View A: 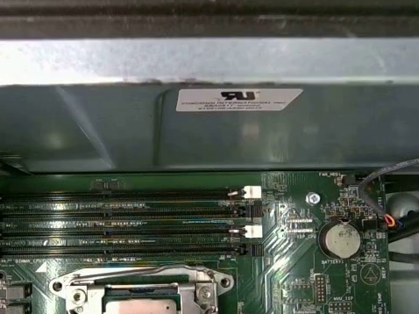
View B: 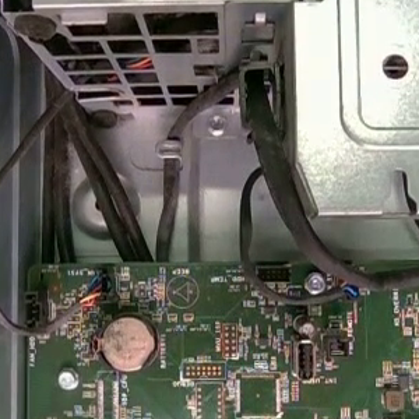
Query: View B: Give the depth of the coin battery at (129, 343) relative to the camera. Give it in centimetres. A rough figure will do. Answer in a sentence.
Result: Its depth is about 20 cm.
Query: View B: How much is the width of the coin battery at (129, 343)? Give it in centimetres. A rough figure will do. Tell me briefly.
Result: Around 2 cm, I'd say.
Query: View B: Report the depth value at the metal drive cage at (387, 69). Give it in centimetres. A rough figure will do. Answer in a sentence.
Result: It's roughly 13 cm from the lens.
